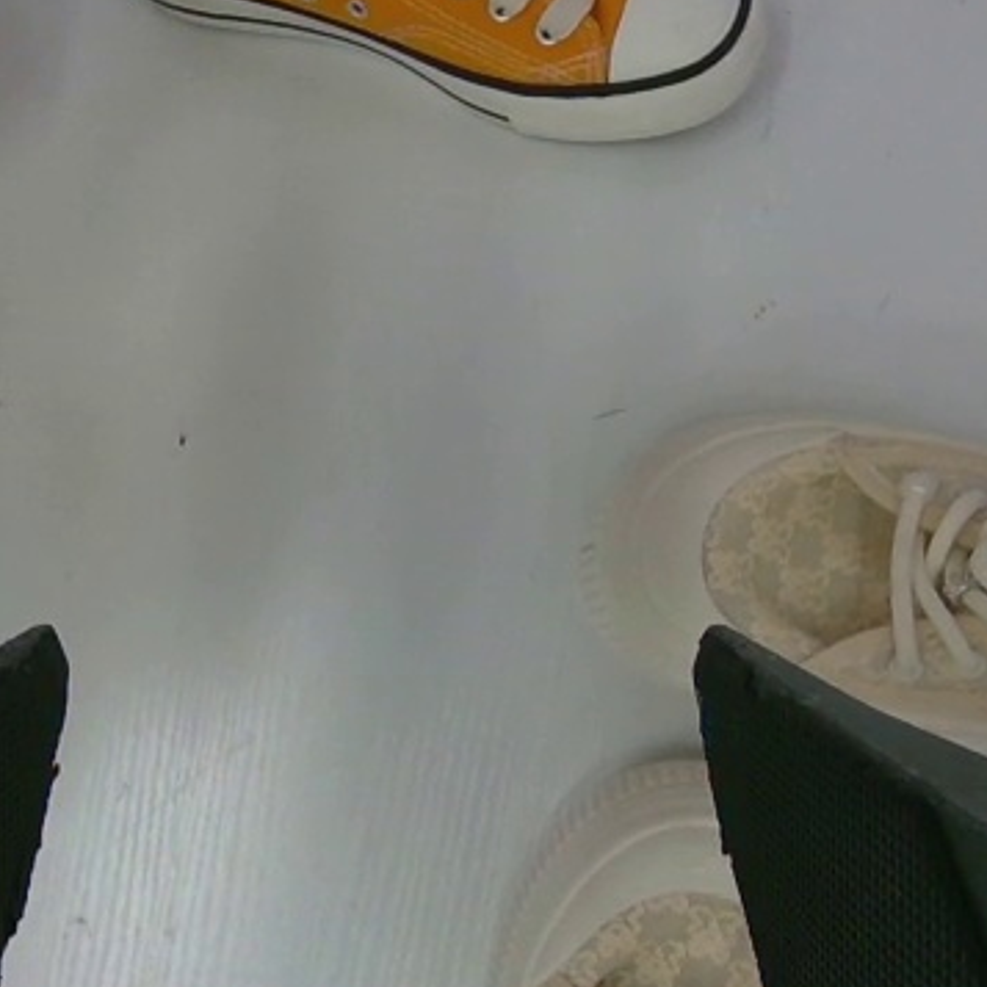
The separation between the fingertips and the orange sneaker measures 0.277 metres.
